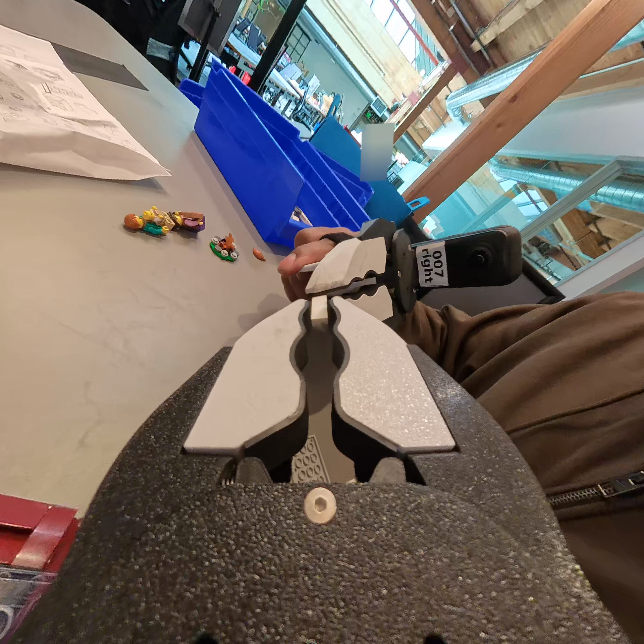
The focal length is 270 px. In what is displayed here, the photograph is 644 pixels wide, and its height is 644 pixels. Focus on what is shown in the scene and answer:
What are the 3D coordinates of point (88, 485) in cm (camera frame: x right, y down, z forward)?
(-10.7, 7.5, 12.3)

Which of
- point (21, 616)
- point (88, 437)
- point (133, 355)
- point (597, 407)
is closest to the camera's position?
point (21, 616)

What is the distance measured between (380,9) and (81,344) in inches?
287.68

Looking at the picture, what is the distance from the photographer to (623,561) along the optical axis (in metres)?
0.169

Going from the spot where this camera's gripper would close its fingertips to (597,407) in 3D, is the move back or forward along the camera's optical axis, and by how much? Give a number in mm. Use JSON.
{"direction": "forward", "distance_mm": 84}

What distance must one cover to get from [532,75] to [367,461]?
76.13 inches

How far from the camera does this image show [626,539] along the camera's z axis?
0.572 ft

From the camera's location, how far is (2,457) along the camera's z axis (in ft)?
0.366

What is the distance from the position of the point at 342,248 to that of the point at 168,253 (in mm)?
172

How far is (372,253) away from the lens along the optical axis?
19.1 cm

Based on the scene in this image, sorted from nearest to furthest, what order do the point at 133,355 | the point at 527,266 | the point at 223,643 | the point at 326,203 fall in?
the point at 223,643 < the point at 133,355 < the point at 326,203 < the point at 527,266

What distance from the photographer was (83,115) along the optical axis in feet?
0.875

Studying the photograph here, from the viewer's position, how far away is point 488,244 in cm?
20.4

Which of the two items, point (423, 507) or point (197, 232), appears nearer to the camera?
point (423, 507)

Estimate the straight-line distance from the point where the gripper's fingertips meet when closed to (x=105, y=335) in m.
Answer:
0.137

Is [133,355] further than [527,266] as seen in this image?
No

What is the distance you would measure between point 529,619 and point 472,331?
1.439ft

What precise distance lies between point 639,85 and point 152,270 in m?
4.659

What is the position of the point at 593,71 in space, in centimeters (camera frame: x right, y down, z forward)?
(333.2, -307.7, 332.0)

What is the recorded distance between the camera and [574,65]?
48.24 inches

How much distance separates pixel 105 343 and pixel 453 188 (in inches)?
71.96

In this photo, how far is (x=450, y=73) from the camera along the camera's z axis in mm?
4651

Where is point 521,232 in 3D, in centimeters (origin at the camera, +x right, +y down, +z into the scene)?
(198.9, -89.0, 270.0)

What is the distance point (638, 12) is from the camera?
112.0 centimetres

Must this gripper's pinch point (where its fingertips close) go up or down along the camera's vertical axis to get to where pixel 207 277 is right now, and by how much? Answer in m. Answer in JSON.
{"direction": "up", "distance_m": 0.033}

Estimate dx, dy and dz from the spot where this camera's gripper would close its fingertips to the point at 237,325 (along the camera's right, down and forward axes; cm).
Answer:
(-7.7, 1.3, 10.6)

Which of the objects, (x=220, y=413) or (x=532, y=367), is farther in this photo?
(x=532, y=367)
